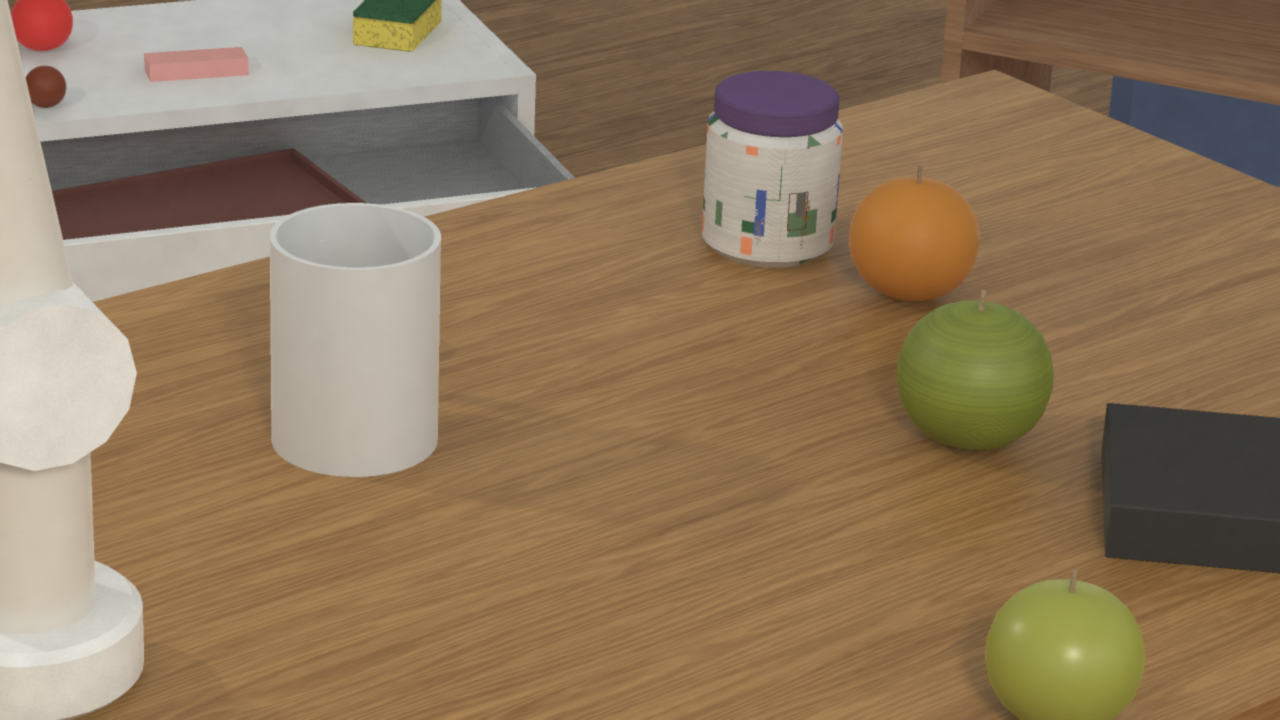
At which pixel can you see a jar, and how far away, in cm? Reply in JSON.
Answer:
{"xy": [772, 169], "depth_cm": 176.8}

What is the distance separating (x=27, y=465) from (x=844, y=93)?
3.252 m

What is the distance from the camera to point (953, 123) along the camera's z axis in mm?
2021

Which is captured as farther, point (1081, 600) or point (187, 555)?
point (187, 555)

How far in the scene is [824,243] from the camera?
5.919ft

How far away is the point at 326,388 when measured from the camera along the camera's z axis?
152.8cm

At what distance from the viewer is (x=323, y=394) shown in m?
1.530

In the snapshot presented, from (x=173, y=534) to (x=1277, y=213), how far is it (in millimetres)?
753

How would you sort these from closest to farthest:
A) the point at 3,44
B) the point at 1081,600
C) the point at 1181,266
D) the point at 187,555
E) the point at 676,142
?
the point at 3,44
the point at 1081,600
the point at 187,555
the point at 1181,266
the point at 676,142

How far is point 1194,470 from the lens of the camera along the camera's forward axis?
1527 millimetres

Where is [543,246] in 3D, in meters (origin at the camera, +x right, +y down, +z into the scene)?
(-0.055, -0.065, 1.814)

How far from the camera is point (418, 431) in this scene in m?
1.555

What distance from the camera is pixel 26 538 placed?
1311 millimetres

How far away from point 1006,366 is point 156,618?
436mm

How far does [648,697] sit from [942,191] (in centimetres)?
46.9

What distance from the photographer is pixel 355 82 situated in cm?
307.8

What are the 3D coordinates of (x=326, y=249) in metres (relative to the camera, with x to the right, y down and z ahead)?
(-0.156, -0.055, 1.578)

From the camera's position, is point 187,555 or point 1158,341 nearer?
point 187,555
